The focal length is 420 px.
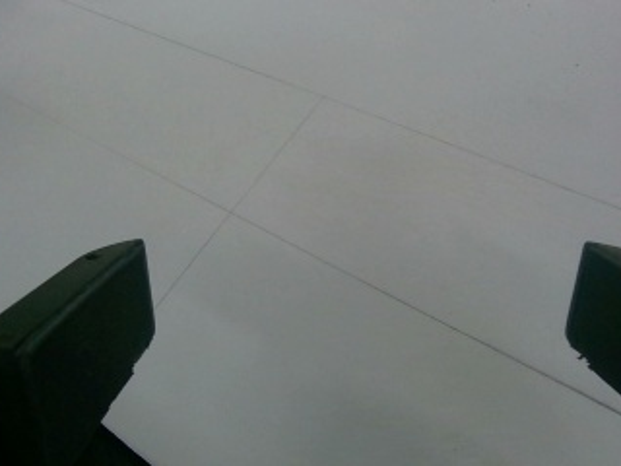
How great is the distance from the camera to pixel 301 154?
0.234m

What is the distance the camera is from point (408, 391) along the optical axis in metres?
0.170

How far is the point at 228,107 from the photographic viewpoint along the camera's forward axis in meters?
0.258

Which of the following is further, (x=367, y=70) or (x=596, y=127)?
(x=367, y=70)

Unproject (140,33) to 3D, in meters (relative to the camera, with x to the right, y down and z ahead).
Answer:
(-0.121, -0.142, 0.303)

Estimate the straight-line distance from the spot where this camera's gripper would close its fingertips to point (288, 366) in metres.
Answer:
0.087

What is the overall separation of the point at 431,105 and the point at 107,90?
206 mm

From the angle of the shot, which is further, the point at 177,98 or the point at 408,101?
the point at 177,98

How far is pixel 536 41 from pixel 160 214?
248mm

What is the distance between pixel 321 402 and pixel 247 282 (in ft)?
0.211

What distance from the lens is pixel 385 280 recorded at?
194 mm

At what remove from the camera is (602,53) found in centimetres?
24.8

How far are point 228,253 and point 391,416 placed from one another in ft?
0.345

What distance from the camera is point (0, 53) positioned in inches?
12.11

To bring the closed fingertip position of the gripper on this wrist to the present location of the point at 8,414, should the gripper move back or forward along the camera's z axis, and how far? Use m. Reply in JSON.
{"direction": "back", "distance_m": 0.058}

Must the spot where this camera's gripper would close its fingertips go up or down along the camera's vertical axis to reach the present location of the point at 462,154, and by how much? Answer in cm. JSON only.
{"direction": "up", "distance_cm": 4.8}

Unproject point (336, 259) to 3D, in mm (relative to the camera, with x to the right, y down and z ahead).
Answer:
(13, 12, 202)

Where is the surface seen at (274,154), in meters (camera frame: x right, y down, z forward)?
(-0.020, -0.044, 0.236)

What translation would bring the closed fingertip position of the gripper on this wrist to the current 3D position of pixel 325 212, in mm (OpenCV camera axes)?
(-4, -17, 103)

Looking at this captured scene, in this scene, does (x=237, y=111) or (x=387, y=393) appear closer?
(x=387, y=393)

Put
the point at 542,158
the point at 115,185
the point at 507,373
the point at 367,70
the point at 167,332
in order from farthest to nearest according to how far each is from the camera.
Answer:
the point at 367,70
the point at 115,185
the point at 542,158
the point at 167,332
the point at 507,373

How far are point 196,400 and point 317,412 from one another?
0.051m

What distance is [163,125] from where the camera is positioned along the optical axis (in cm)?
25.6

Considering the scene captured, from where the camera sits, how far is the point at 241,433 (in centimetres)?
17.0

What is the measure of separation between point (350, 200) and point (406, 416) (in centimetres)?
10.4

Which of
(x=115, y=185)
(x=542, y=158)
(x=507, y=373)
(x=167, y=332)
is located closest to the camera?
(x=507, y=373)

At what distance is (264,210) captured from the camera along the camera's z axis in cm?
21.9
